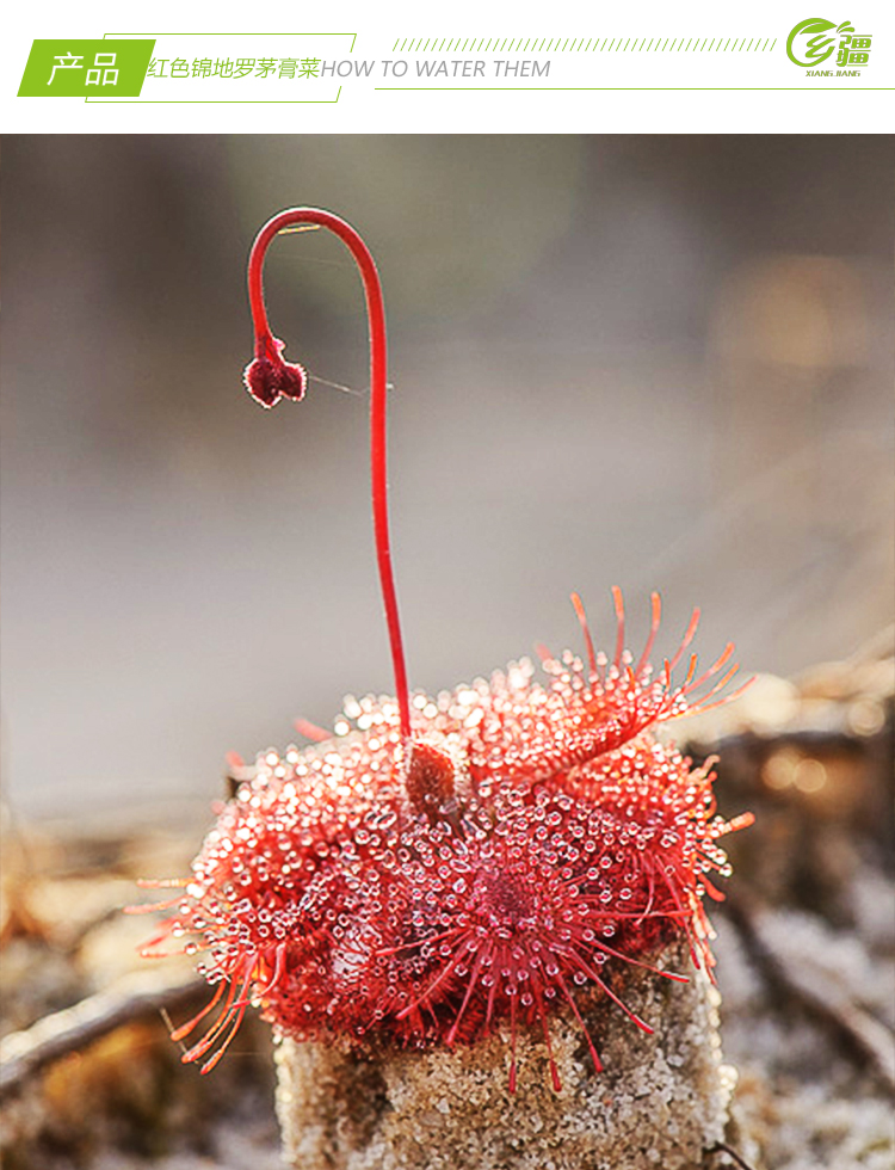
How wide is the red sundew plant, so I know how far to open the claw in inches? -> 0.9 inches
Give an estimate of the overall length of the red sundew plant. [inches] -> 1.4 inches
